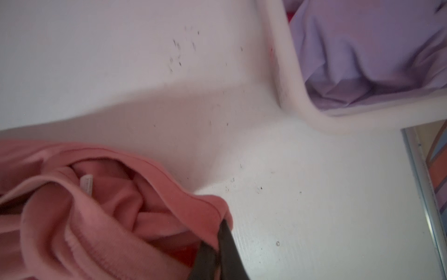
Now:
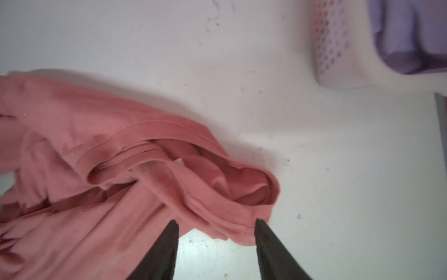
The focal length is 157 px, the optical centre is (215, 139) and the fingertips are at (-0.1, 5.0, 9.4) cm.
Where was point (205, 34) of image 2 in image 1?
[168, 74]
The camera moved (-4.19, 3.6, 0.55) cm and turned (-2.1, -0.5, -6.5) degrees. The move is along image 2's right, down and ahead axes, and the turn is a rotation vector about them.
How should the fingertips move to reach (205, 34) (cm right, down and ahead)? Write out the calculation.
Match in image 1: (168, 74)
Lens distortion: small, but non-square pixels can throw off triangulation
Depth: about 23.0 cm
Right of the camera: about -1.5 cm
Down from the camera: about -14.4 cm
Offset = (right, down, depth) - fingertips = (-1.5, -14.4, 23.0) - (-0.1, 5.0, 9.4) = (-1.4, -19.4, 13.6) cm
Would closing now pinch that exact spot? no
